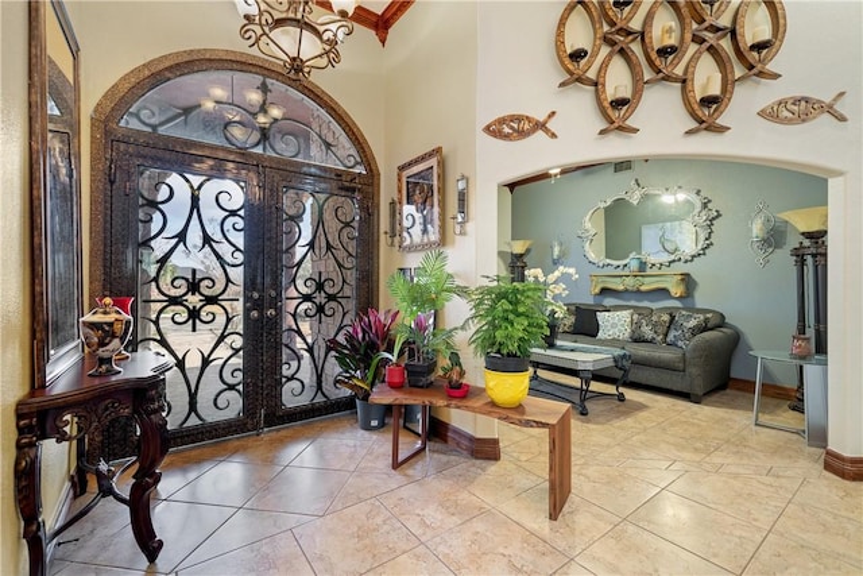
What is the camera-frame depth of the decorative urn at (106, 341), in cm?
165.6
